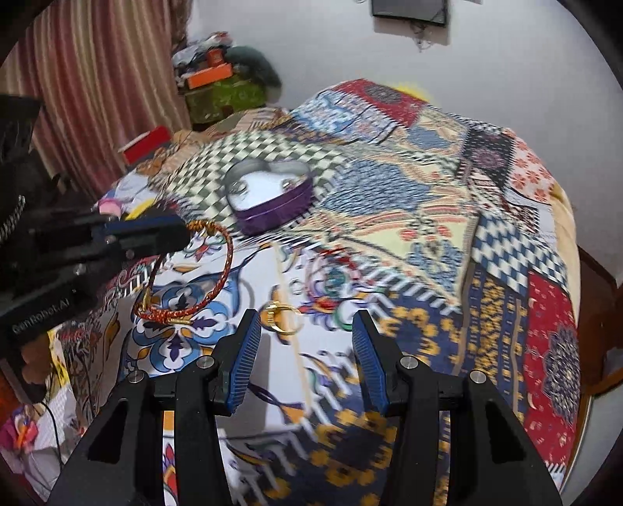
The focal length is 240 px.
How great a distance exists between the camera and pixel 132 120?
118.3 cm

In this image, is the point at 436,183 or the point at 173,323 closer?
the point at 173,323

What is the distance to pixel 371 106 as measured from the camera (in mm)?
505

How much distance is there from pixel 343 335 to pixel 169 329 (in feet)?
0.357

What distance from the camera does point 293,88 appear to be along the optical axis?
1376 mm

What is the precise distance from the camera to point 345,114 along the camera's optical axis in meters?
0.486

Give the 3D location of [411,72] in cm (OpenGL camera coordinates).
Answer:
(58.2, 99.9, -91.4)

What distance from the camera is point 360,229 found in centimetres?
19.0

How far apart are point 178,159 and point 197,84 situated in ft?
2.671

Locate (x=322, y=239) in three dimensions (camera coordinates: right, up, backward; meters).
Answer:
(0.015, 0.014, -0.186)

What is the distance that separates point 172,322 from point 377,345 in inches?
4.94

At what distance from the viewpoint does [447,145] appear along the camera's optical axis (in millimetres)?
477

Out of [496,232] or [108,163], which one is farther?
[108,163]

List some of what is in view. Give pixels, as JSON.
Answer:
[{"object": "gold ring", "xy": [282, 317]}]

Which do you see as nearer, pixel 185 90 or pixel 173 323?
pixel 173 323

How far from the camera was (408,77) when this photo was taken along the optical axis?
0.944 metres

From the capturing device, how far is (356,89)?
539 millimetres

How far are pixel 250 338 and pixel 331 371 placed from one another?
0.162 feet
